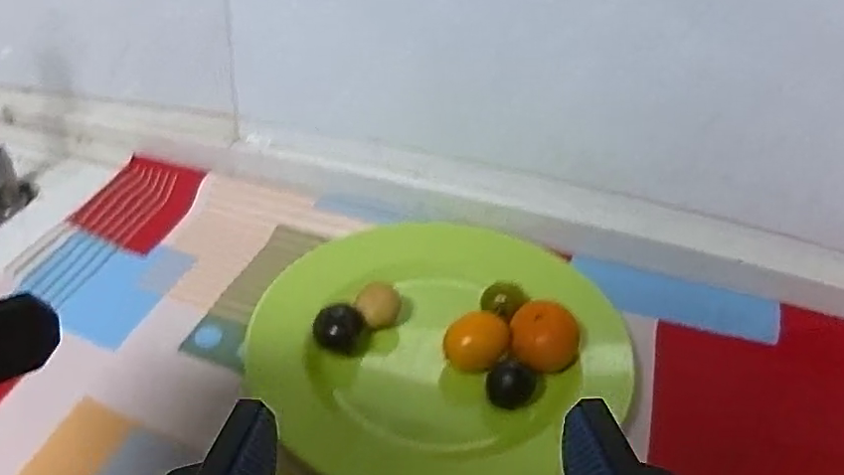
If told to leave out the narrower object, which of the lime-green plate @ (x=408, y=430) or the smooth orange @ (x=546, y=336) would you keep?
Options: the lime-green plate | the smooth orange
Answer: the lime-green plate
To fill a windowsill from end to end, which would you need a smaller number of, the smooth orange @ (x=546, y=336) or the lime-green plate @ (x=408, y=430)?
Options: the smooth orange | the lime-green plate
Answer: the lime-green plate
